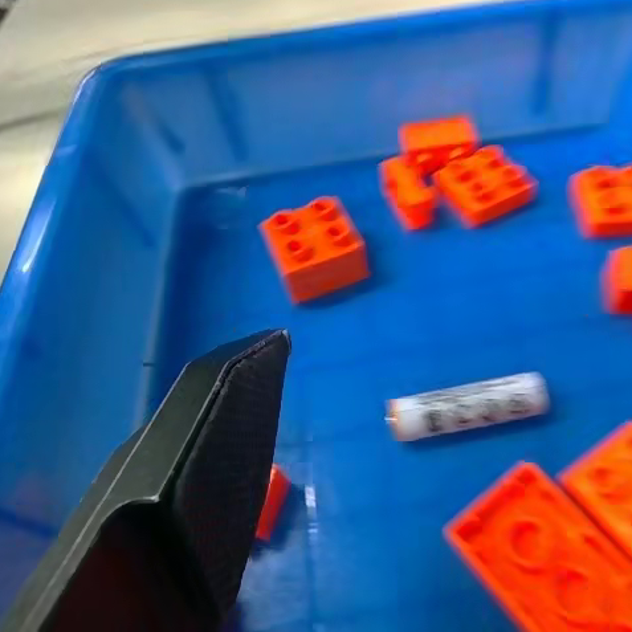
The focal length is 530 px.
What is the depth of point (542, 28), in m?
0.227
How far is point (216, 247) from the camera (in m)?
0.228
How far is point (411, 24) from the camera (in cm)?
21.5
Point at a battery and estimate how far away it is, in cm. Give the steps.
Location: (467, 406)
Edge pixels: (388, 423), (548, 391)
Span in pixels = √((548 - 388)² + (423 - 391)²) = 163 px
Physical span ≈ 5.2 cm
Distance from the camera = focal length · physical span / span in pixels = 530 · 5.2 / 163 = 16.9 cm
